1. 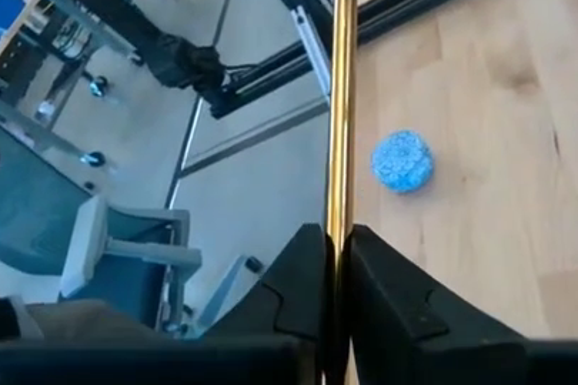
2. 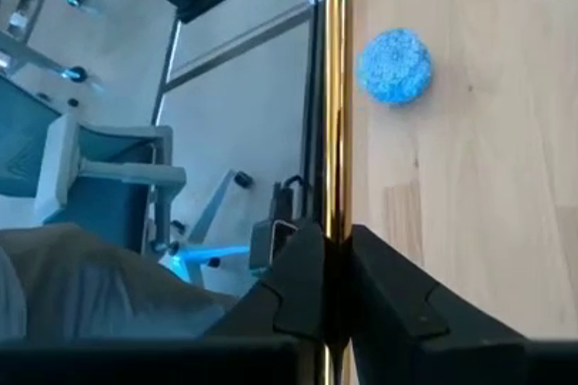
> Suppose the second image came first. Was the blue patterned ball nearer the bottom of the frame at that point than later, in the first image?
no
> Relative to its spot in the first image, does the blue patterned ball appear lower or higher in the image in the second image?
higher
